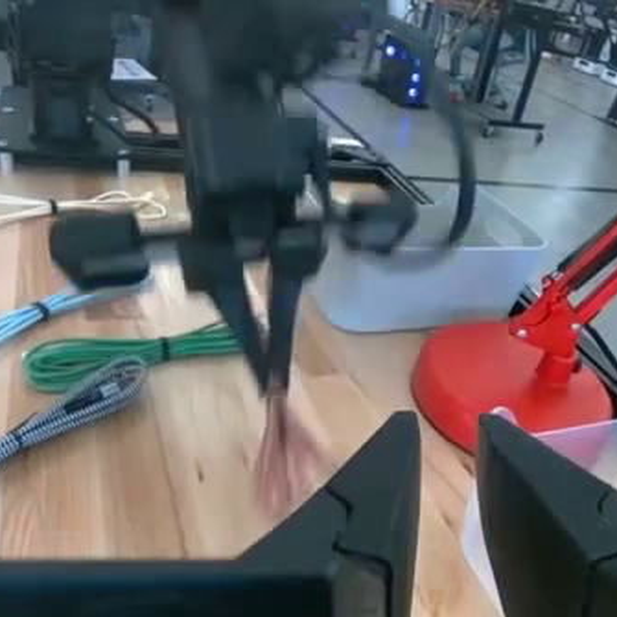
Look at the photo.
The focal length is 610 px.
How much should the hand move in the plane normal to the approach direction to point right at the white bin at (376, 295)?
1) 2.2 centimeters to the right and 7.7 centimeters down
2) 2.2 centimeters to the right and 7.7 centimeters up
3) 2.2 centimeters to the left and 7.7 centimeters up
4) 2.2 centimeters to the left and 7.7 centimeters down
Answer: 4) 2.2 centimeters to the left and 7.7 centimeters down
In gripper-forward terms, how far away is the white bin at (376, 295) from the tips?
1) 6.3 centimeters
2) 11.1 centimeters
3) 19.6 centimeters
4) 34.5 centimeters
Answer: 4) 34.5 centimeters
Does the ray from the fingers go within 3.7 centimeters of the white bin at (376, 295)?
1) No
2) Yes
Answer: 1) No
